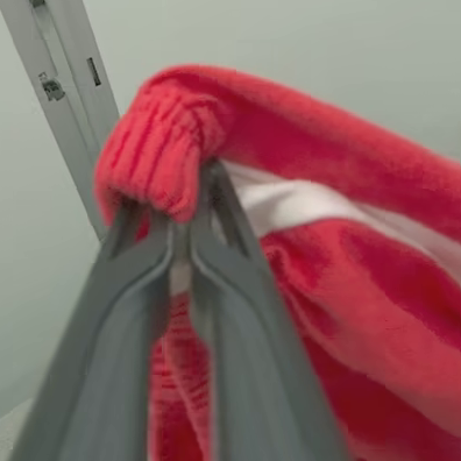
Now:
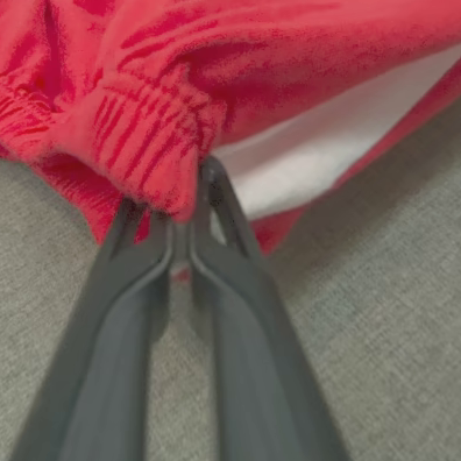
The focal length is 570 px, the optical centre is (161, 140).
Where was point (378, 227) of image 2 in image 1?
out of view
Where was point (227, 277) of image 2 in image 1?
on the gripper
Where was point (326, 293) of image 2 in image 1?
out of view
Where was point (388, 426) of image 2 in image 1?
out of view
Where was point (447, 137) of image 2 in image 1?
out of view
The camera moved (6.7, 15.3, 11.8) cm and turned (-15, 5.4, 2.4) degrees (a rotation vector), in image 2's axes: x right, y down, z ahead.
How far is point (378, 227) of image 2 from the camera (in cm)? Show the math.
In image 1: out of view, so can't triangulate
Depth by eye ~ 17.4 cm
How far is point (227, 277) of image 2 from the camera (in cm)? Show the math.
In image 1: it moves with the camera, so can't triangulate
Depth by eye ~ 7.8 cm
